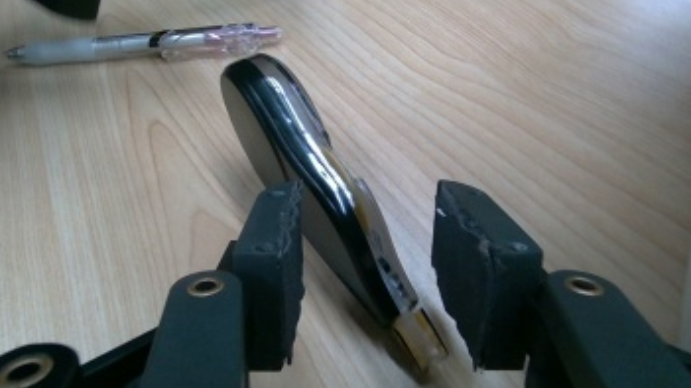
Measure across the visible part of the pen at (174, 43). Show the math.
True size ≈ 14.7 cm
Endpoints: (4, 53), (280, 37)
Size in the image = √((280 - 4)² + (53 - 37)²) = 276 px
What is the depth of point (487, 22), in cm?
20.6
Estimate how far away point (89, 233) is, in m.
0.150
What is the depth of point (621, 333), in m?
0.057
